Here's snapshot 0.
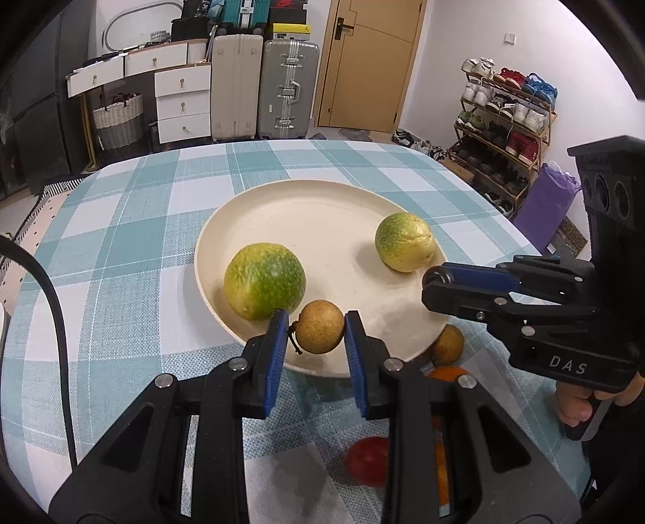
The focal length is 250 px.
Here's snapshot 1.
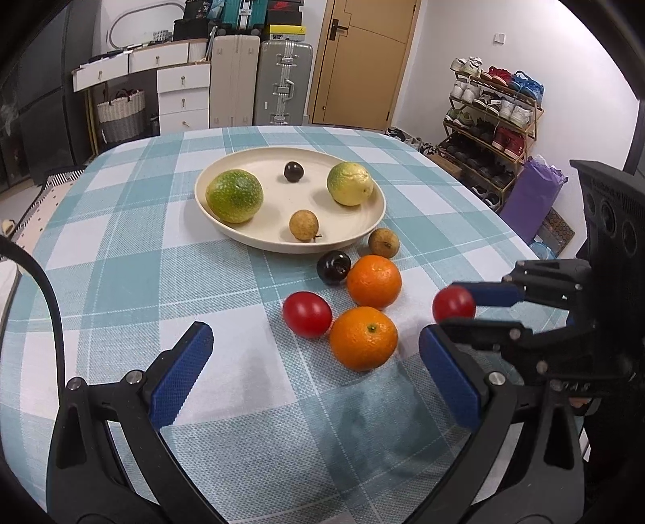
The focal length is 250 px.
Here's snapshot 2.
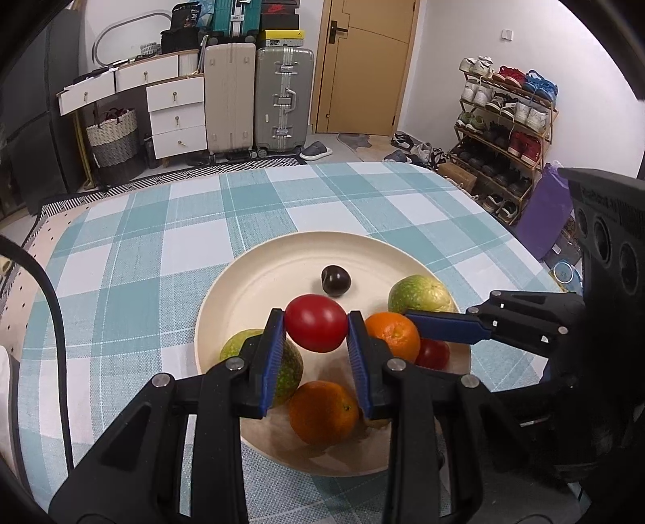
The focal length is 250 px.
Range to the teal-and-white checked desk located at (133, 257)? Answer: 25.2 cm
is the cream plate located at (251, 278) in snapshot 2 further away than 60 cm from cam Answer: no
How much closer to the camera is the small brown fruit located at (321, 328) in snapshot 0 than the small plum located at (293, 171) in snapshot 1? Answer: 21.7 cm
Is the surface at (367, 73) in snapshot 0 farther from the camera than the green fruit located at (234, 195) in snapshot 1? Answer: yes
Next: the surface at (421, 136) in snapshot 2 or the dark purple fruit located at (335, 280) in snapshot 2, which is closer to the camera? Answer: the dark purple fruit located at (335, 280) in snapshot 2
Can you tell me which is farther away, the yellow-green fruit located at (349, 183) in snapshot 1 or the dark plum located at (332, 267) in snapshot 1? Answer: the yellow-green fruit
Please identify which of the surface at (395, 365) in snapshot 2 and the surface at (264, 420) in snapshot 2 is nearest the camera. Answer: the surface at (395, 365) in snapshot 2
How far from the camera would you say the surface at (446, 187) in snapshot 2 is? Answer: 49.9 cm
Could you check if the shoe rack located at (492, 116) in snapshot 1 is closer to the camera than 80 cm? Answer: no
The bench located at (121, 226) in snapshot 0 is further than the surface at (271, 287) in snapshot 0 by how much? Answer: 7.9 cm
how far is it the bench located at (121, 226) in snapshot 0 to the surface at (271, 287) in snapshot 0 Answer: 23.4 cm
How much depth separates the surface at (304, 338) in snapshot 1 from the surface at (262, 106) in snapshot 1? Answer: 162.2 cm
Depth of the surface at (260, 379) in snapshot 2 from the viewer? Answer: 7.2 cm
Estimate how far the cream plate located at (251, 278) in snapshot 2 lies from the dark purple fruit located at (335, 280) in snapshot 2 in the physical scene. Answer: 8.1 cm
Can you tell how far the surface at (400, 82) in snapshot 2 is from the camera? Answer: 229.4 cm
